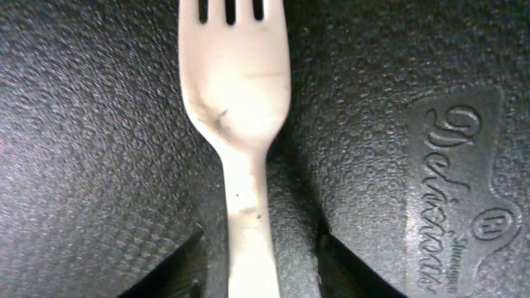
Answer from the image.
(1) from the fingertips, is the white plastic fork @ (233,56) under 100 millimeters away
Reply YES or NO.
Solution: YES.
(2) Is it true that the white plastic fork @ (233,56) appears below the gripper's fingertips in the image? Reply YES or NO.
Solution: NO.
